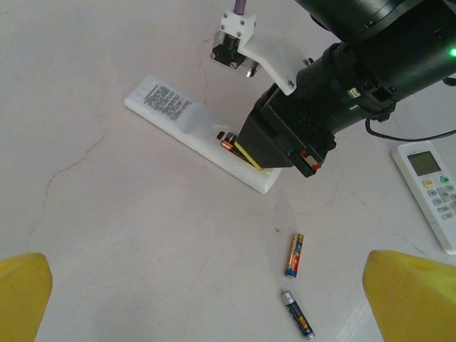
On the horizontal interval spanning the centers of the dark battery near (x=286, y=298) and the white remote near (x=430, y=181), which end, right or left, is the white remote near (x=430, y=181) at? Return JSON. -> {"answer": "right"}
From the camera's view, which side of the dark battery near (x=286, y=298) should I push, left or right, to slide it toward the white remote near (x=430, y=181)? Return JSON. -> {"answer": "left"}
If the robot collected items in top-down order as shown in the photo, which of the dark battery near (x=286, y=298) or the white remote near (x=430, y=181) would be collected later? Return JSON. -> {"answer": "the dark battery"}
